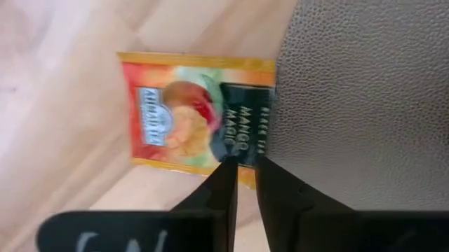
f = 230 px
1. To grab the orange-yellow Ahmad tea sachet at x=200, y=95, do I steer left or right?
Left.
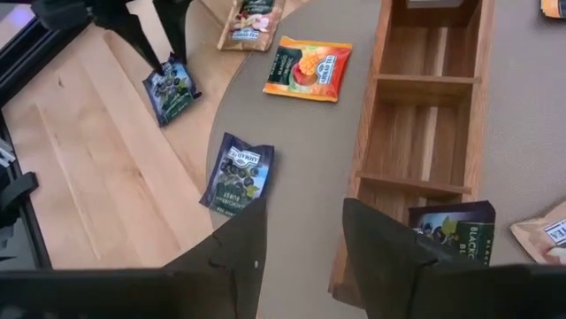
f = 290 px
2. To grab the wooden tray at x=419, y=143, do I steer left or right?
Right.
